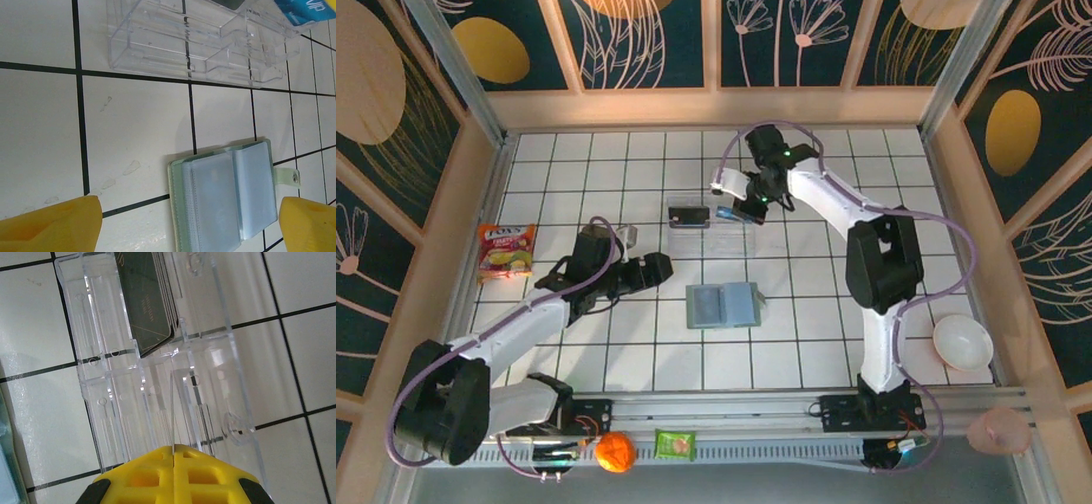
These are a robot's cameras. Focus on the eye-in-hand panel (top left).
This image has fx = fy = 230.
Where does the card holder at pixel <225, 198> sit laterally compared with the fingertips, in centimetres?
3.6 cm to the right
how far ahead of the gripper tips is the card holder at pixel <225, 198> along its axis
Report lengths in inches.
~3.9 in
